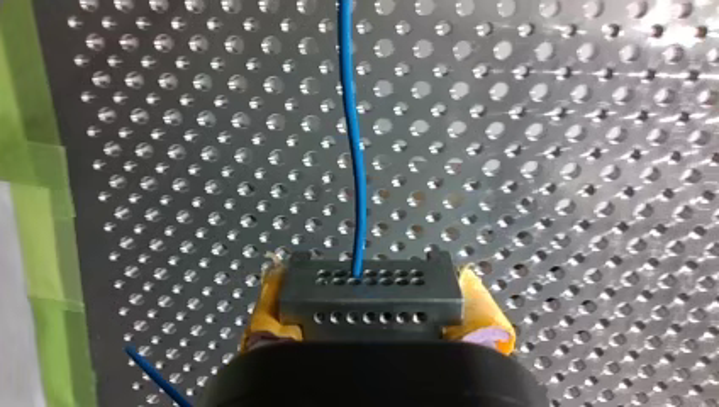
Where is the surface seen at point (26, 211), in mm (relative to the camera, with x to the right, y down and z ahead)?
(-212, -4, 325)

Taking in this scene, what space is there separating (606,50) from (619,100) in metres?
0.027

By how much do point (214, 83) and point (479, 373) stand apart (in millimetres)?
245

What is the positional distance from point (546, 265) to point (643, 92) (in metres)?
0.103

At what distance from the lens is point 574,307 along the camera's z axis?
299 millimetres

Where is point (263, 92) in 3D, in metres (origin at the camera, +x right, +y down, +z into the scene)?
(-0.054, -0.069, 0.279)

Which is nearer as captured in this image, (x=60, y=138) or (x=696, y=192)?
(x=696, y=192)

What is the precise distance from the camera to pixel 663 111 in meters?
0.257

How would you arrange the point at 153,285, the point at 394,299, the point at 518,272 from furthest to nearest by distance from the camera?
the point at 153,285
the point at 518,272
the point at 394,299

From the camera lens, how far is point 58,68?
0.290 m

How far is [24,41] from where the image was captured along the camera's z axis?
0.287 meters

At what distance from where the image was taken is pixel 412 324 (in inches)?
4.58

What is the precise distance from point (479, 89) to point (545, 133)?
42 millimetres

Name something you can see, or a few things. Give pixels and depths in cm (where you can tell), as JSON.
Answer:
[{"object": "blue cable", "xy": [353, 128]}, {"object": "black connector", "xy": [370, 294], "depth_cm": 11.7}]

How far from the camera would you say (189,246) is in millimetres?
322

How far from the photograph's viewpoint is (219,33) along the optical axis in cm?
27.1

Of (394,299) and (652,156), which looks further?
(652,156)

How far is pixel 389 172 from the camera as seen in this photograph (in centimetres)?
28.6
